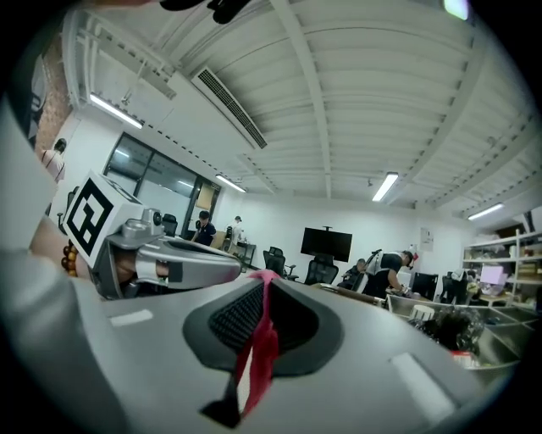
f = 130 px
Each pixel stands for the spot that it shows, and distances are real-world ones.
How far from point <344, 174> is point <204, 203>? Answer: 4.5 m
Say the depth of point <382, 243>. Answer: 2.7 m
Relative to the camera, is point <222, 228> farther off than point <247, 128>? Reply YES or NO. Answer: YES
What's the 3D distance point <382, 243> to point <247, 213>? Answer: 4.4 m
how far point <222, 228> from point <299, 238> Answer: 2.7 m
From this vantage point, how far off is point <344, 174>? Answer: 2.9 m
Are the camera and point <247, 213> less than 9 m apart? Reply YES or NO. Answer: YES
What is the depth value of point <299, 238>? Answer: 3.7 m
